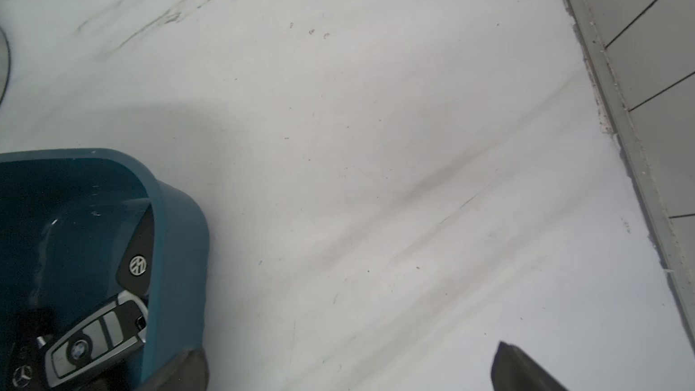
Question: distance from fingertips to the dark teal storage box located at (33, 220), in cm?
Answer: 28

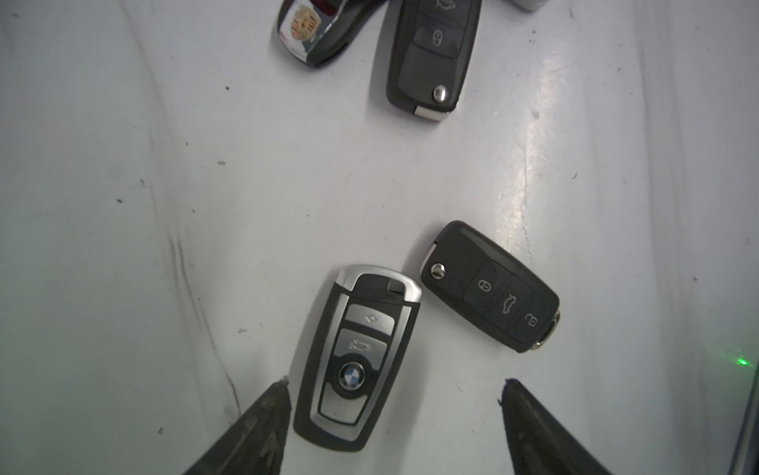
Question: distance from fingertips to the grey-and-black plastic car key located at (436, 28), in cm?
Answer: 13

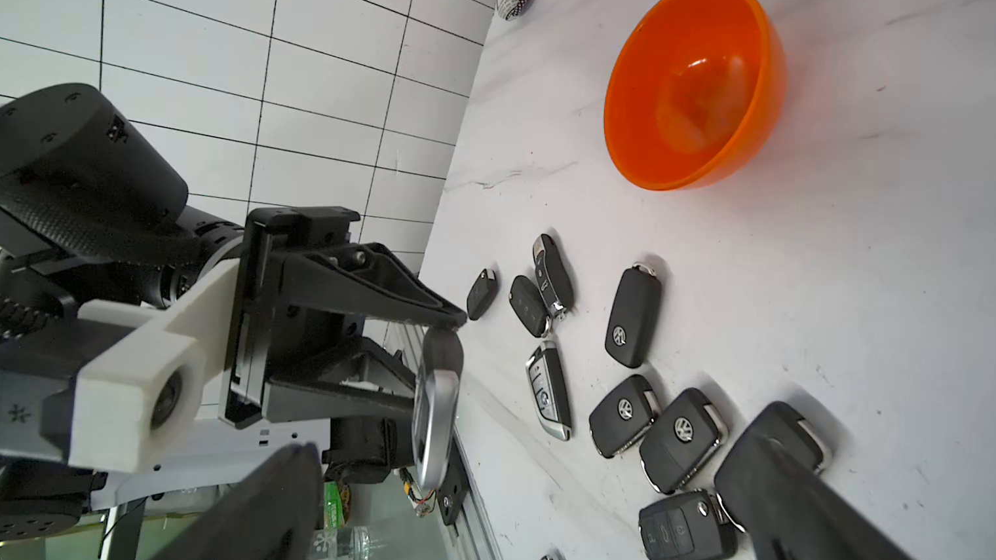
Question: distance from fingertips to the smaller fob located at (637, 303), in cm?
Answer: 23

